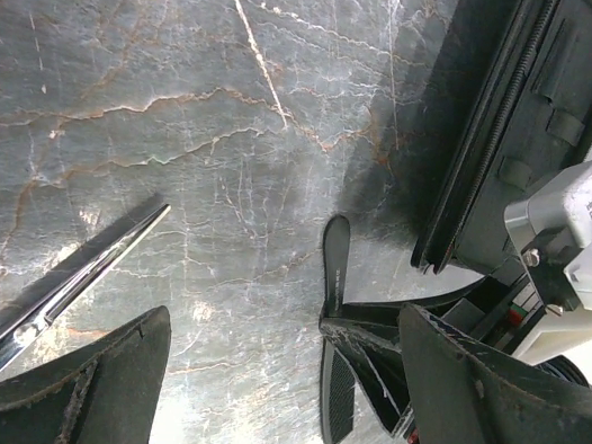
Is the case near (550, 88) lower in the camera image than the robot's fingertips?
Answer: no
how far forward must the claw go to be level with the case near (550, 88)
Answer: 22.9 cm
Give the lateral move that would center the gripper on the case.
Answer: right: 20.0 cm
